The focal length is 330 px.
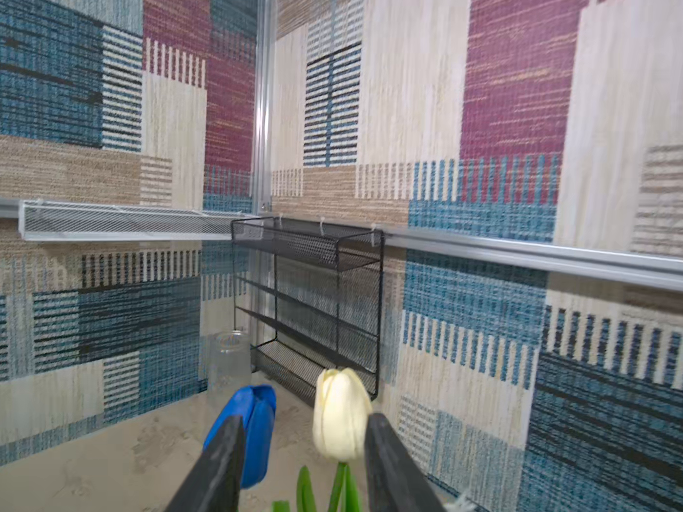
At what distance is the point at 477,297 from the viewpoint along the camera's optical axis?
547 mm

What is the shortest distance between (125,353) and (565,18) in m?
0.905

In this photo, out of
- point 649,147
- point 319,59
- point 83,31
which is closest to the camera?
point 649,147

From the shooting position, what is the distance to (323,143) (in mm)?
717

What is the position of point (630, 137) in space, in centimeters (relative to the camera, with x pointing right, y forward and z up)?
(32.9, 41.7, 12.9)

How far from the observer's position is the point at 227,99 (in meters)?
0.766

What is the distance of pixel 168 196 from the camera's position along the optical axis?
0.692 meters

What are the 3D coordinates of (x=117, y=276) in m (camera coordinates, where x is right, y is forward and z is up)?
(-0.462, 0.633, -0.040)

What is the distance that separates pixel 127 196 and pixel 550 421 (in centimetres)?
80.6

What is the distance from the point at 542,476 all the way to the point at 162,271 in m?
0.755

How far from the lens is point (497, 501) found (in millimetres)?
542

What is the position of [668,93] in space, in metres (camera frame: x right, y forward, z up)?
(0.349, 0.394, 0.165)

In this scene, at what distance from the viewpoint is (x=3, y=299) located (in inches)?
19.80

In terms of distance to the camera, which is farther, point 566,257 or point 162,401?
point 162,401

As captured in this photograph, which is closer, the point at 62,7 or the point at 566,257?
the point at 566,257

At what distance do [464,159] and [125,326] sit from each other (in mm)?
717

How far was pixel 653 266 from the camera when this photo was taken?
1.238ft

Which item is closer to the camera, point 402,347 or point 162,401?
point 402,347

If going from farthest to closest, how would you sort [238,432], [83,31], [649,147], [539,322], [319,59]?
1. [319,59]
2. [83,31]
3. [539,322]
4. [649,147]
5. [238,432]

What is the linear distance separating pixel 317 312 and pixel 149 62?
1.952 ft

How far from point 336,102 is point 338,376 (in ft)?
2.023

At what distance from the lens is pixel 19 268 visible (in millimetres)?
514

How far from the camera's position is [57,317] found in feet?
1.851
